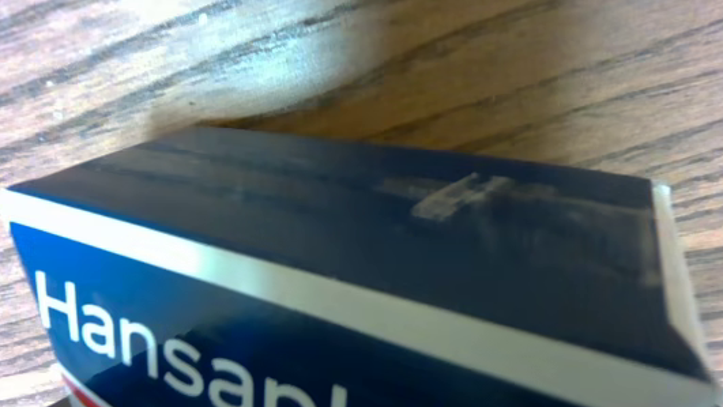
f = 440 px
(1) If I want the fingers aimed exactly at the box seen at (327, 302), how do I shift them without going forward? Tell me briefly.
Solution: Jog 0.5 centimetres left and 4.6 centimetres up.
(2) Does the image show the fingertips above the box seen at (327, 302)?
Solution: No.
